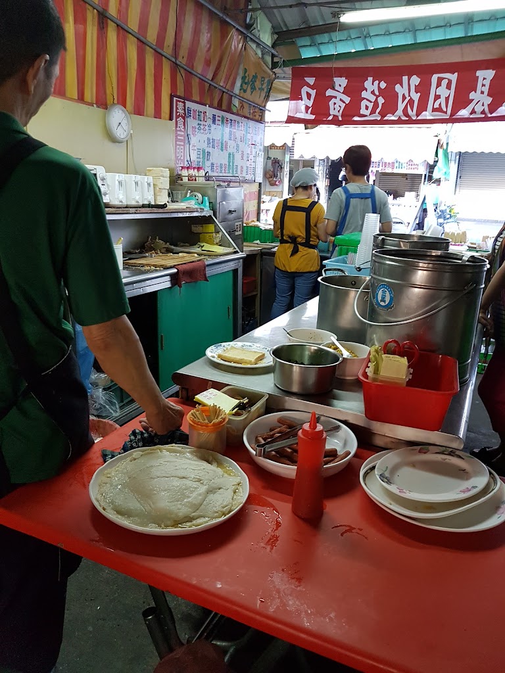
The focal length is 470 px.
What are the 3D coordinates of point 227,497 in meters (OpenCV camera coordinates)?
(-0.06, 0.41, 1.21)

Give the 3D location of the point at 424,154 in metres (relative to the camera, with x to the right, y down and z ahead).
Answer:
(2.63, -2.78, 7.22)

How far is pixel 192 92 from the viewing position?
5.27 m

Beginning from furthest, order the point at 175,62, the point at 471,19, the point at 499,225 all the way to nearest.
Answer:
the point at 499,225 > the point at 471,19 > the point at 175,62

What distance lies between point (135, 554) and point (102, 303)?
1.94 feet

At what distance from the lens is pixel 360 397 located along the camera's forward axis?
5.46ft

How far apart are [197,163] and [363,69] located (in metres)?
2.26

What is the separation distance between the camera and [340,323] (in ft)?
7.26

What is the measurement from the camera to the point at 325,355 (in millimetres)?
1778

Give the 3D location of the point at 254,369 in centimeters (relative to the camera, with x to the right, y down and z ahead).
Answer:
(1, 13, 186)

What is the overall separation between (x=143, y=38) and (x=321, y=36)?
3.38 m

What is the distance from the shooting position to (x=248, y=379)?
179cm

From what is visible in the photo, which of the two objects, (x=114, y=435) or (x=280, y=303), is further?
(x=280, y=303)

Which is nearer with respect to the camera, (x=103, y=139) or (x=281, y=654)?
(x=281, y=654)

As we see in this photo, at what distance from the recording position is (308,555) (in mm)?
1070

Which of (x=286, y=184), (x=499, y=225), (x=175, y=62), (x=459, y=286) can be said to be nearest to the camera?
(x=459, y=286)

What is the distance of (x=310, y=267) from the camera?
5336mm

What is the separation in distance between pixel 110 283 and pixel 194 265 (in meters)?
2.95

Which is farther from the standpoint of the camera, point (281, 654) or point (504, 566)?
point (281, 654)

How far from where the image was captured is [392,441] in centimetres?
150

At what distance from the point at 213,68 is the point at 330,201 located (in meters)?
2.29

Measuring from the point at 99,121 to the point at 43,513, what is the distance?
12.4 feet

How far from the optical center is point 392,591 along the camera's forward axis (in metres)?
0.98
